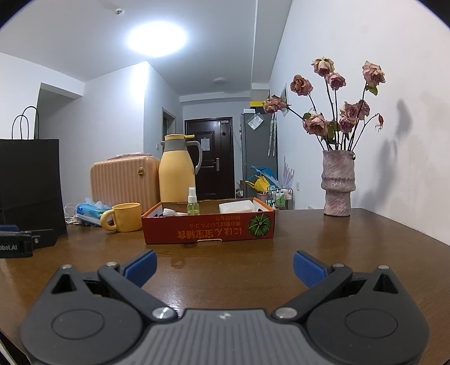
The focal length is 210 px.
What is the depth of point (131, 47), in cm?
212.6
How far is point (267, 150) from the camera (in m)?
3.214
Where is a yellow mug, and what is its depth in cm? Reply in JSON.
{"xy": [127, 218], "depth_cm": 59.2}
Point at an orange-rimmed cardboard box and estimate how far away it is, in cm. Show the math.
Position in the image: (210, 226)
Opposite edges: (142, 224), (274, 217)
Apparent span = √((274 − 142)² + (224 − 217)²) = 132 px
Physical span ≈ 32.5 cm
Depth = focal length × physical span / apparent span = 210 × 32.5 / 132 = 51.7 cm
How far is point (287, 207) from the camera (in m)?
2.272
